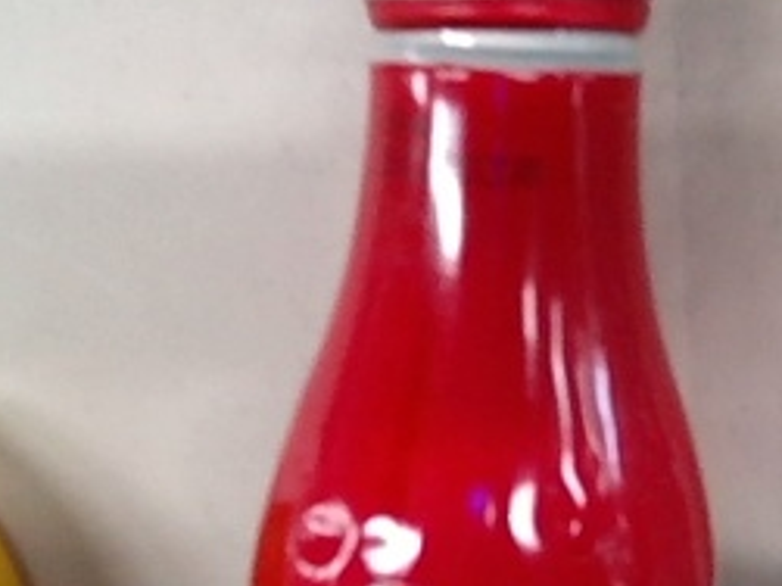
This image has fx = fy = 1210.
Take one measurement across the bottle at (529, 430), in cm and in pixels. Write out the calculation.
Physical size ≈ 4.3 cm
Edge pixels: (294, 430), (686, 430)
Size in pixels = 686 - 294 = 392 px
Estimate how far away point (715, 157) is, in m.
0.15
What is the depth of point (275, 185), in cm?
16.4
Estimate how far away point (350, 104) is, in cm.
16.0
